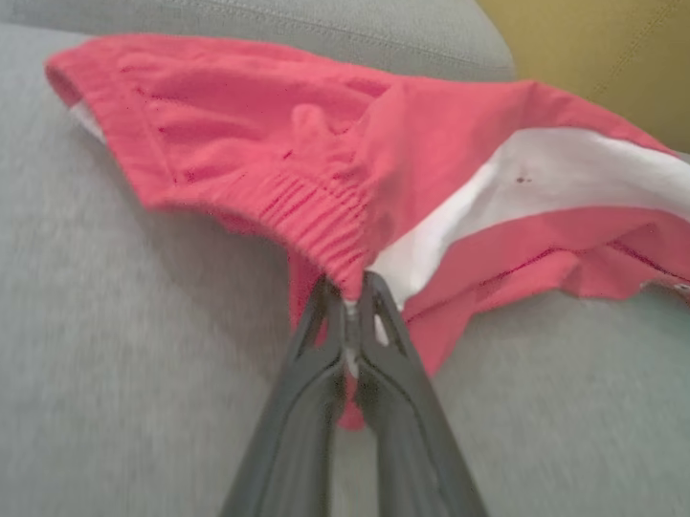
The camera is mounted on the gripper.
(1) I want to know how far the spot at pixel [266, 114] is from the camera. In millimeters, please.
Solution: 181 mm
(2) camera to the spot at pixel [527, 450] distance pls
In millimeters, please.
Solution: 156 mm
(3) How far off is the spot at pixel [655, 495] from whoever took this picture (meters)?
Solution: 0.162 m
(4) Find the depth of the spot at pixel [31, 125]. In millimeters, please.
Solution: 180 mm
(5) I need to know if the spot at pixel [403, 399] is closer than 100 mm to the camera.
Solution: yes
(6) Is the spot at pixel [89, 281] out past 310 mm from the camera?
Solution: no
